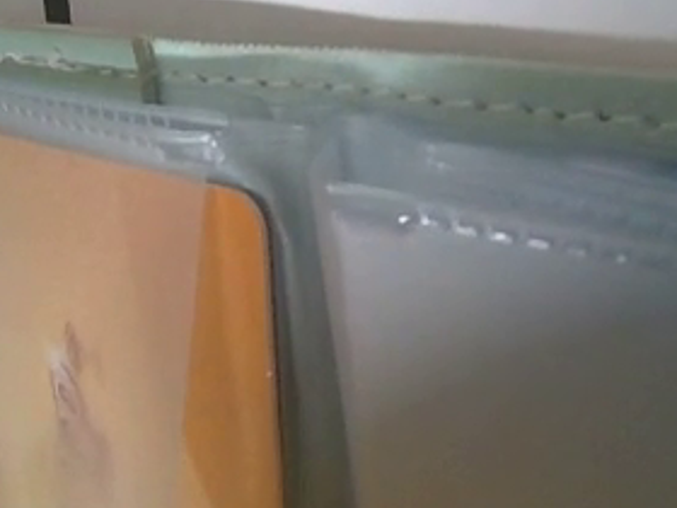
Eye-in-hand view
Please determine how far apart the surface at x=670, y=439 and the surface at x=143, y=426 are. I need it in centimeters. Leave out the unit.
5.1
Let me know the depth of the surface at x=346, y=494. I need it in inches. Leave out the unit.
3.2
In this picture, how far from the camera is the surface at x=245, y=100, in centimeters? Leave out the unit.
8.0
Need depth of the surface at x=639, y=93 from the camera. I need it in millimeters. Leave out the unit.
61
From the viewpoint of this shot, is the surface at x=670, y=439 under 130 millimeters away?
Yes.
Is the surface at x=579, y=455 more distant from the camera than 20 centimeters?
No.
